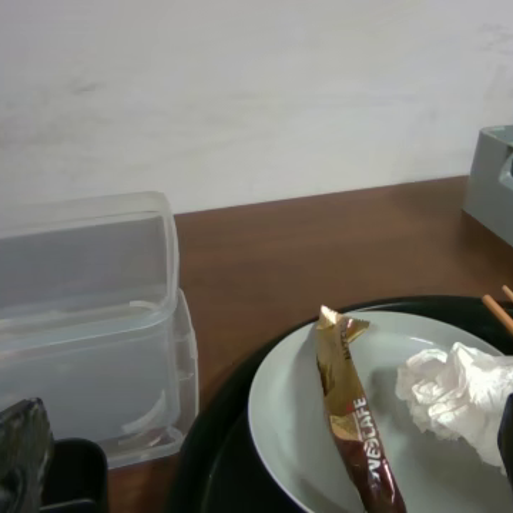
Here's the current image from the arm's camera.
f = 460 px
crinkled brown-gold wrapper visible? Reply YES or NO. YES
